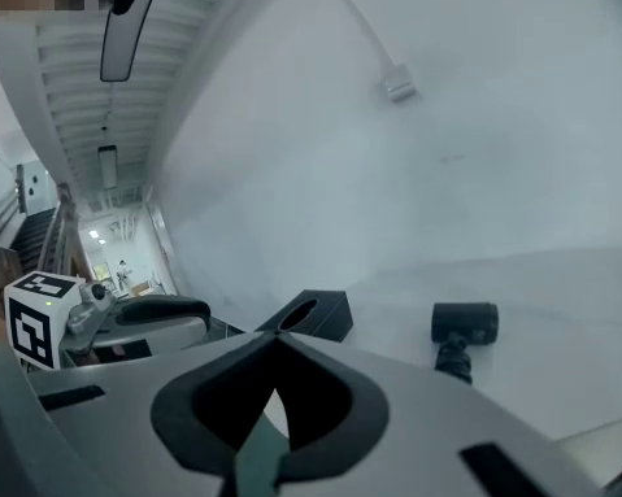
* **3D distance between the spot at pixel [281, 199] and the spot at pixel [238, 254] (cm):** 63
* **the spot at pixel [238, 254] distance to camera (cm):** 134
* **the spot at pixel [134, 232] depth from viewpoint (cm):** 386
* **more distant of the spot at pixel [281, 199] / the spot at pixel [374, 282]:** spot at pixel [281, 199]
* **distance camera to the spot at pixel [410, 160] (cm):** 56
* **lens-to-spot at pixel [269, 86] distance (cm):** 71
